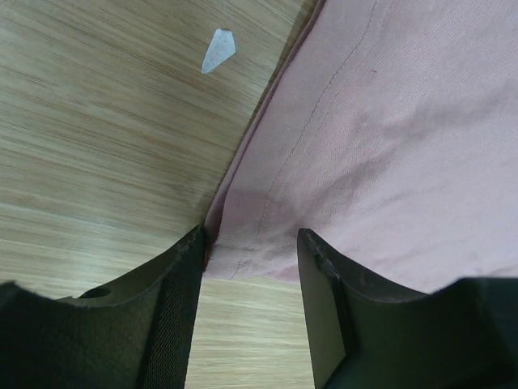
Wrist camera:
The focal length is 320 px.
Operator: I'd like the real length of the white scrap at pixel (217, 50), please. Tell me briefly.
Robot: I'd say 1.5 cm.
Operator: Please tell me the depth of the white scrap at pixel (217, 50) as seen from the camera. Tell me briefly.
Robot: About 11.1 cm from the camera.
